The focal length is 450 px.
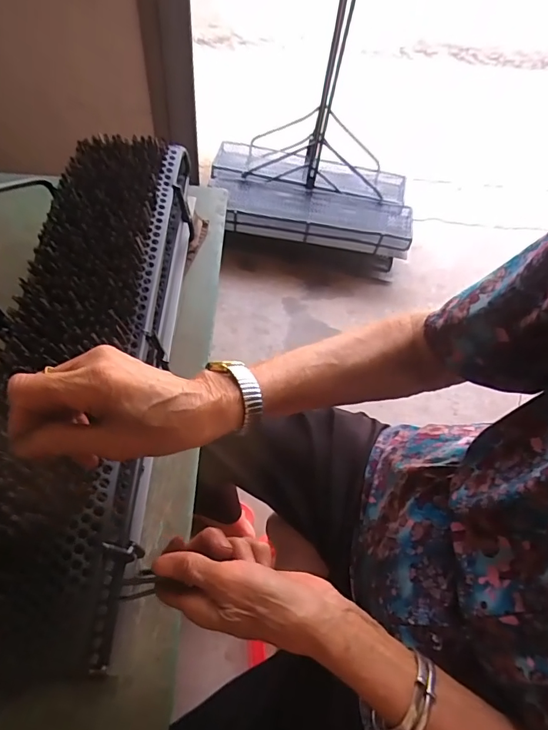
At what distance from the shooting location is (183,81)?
1.393 m

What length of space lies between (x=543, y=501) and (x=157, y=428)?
234 millimetres

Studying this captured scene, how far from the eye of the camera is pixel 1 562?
30.4 centimetres

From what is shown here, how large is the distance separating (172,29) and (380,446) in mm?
1213

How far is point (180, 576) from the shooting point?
0.300m

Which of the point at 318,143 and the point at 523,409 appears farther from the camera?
the point at 318,143

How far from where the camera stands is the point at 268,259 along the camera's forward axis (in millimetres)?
1691

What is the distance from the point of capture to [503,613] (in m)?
0.276

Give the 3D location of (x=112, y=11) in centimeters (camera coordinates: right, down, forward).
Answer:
(-38.5, -81.6, 115.2)

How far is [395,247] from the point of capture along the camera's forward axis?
1467mm

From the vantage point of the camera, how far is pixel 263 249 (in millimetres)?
1685

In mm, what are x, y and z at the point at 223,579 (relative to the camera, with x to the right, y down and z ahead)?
(-34, 140, 274)

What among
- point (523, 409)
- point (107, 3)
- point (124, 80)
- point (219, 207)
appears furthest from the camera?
point (124, 80)

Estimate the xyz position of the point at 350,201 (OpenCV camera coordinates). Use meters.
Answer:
(0.232, -0.501, 1.516)

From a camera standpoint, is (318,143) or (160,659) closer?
(160,659)

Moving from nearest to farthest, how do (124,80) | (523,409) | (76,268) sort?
1. (523,409)
2. (76,268)
3. (124,80)

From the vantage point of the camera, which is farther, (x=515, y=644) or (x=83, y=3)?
(x=83, y=3)

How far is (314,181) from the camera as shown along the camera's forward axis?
156.4 centimetres

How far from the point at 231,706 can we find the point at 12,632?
10.70 inches

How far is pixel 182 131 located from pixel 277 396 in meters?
1.482

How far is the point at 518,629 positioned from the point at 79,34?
1523 mm

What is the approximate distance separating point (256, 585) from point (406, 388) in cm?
23.8

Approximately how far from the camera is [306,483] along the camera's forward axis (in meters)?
0.535
